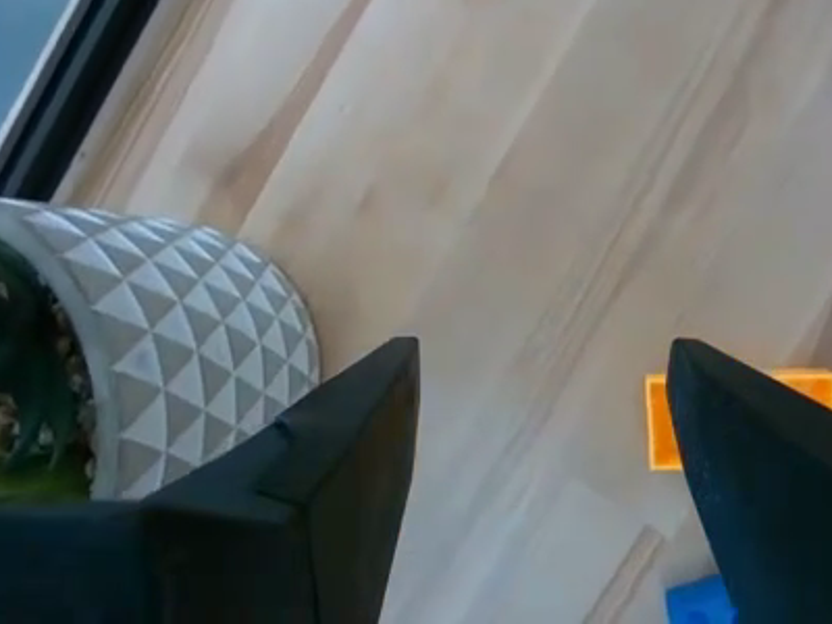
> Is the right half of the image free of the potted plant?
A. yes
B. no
A. yes
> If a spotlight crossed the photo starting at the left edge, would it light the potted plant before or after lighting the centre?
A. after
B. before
B. before
